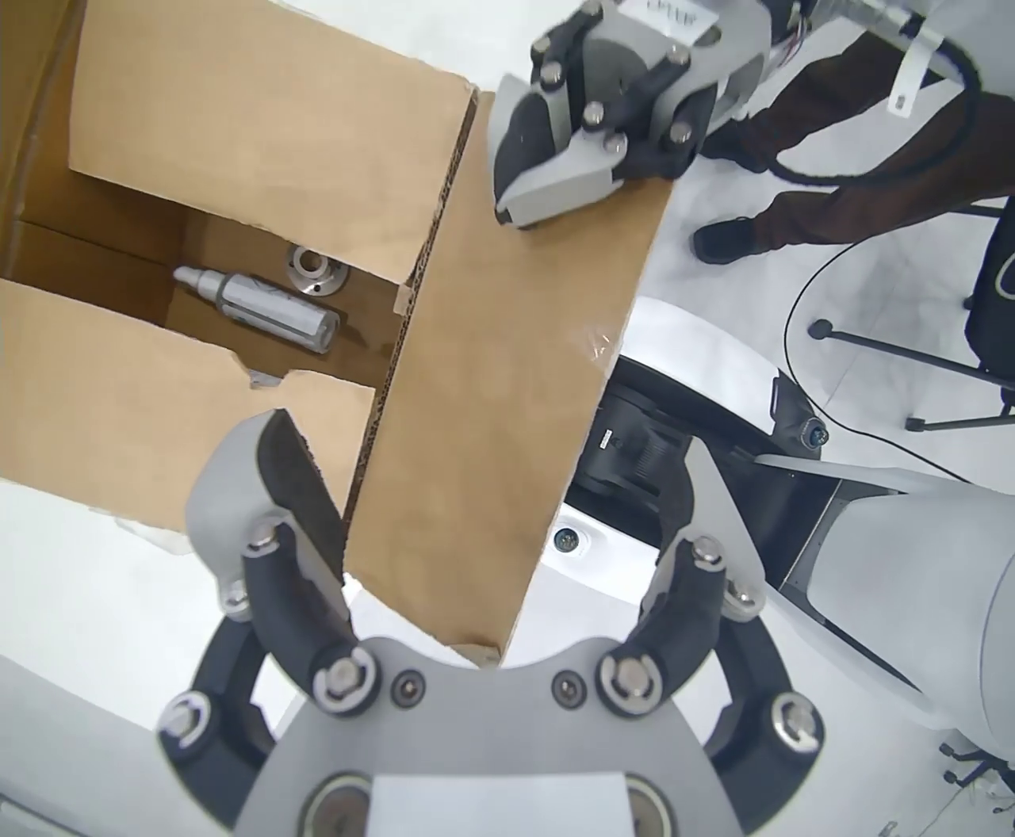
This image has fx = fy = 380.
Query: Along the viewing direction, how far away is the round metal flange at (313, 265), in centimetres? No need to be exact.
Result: 34 centimetres
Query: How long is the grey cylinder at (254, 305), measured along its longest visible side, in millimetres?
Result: 145 millimetres
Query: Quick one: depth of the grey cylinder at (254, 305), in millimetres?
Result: 301 millimetres
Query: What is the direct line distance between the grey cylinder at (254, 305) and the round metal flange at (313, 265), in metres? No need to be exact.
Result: 0.07 metres
